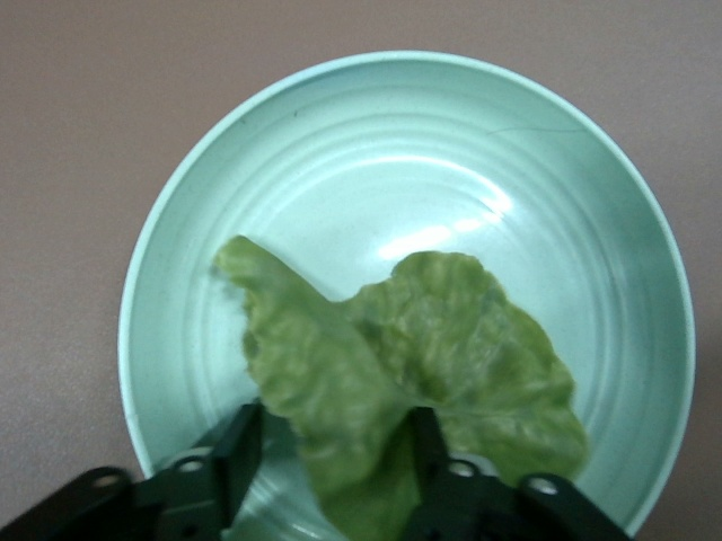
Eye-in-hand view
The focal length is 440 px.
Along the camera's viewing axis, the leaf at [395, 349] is 15.6cm out.
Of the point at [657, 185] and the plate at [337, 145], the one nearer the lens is the plate at [337, 145].
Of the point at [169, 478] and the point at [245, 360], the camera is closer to the point at [169, 478].
